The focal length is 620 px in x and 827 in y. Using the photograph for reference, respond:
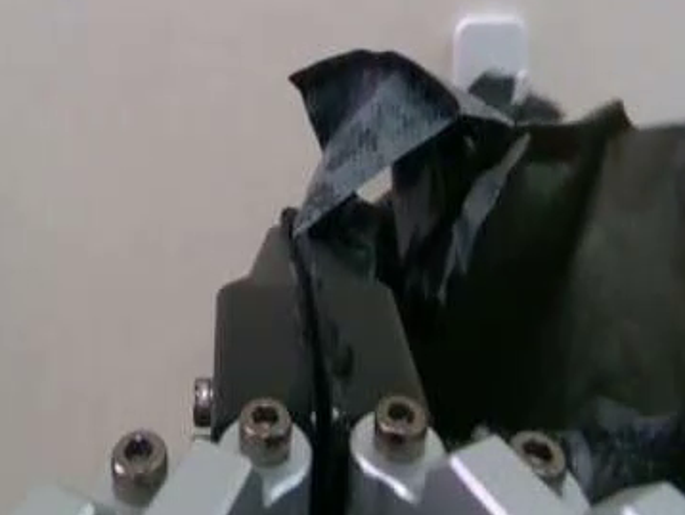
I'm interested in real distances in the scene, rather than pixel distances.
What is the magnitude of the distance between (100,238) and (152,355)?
0.205 ft

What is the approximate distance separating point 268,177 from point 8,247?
0.512 ft

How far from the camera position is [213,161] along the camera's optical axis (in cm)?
36.3

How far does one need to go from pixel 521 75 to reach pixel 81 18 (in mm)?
272

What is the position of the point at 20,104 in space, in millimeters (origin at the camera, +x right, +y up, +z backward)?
(-178, 64, -321)

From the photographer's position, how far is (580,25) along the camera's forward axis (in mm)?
428

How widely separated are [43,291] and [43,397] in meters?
0.049

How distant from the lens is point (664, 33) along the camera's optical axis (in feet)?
1.469

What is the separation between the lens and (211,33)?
1.151 ft

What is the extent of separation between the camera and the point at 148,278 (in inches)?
14.18

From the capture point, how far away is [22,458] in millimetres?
350

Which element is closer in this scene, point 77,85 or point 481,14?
point 77,85

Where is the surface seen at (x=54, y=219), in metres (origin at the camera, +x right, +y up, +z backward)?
(-0.165, 0.017, -0.337)

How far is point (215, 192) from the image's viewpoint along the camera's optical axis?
366mm

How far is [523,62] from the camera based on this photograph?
1.366 feet

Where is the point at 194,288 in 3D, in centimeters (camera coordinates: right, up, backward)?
(-9.0, -1.4, -37.1)

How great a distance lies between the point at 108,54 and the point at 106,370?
141 millimetres

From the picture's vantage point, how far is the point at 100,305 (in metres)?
0.353

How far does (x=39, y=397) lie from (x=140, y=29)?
0.571 feet
